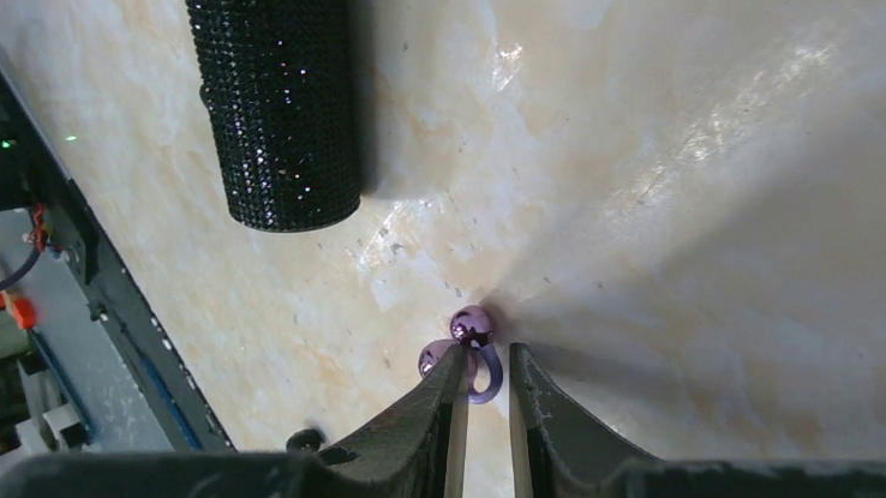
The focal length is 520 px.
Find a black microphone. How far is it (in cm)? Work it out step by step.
Pixel: (271, 36)
Edge pixels: (209, 114), (354, 103)
Apparent span = √((354 − 209)² + (114 − 103)²) = 145 px
Actual span ≈ 3.8 cm
Distance = focal length × actual span / apparent span = 520 × 3.8 / 145 = 13.6 cm
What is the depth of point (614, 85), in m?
0.108
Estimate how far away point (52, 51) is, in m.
0.314
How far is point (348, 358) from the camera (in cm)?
21.5
